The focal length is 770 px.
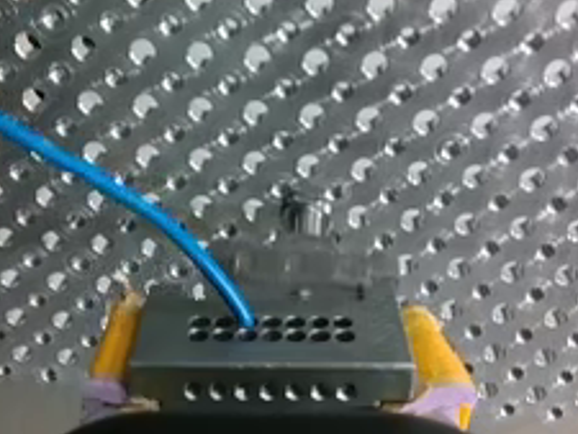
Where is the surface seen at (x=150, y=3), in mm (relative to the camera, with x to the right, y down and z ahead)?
(-46, -71, 257)

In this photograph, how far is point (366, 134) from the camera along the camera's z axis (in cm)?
27.6

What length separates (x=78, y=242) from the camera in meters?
0.305

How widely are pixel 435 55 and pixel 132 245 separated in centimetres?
13.6

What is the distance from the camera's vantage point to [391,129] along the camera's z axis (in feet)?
0.902

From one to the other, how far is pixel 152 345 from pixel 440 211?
0.193m

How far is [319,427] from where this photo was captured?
82 millimetres

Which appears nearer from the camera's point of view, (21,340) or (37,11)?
(37,11)

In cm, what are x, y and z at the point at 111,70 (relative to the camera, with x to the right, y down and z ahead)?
(-6.3, -5.2, 27.1)

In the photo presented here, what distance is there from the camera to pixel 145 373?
0.111 meters

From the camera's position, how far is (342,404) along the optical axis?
4.48 inches

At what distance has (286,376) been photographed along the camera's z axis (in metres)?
0.112

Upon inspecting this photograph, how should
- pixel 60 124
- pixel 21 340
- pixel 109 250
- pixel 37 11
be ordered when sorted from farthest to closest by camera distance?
pixel 21 340
pixel 109 250
pixel 60 124
pixel 37 11

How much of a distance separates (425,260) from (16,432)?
20.7cm

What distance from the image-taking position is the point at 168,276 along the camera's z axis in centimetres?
31.1

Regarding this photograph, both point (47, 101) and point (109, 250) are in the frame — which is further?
point (109, 250)

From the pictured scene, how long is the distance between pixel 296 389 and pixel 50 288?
0.227 m
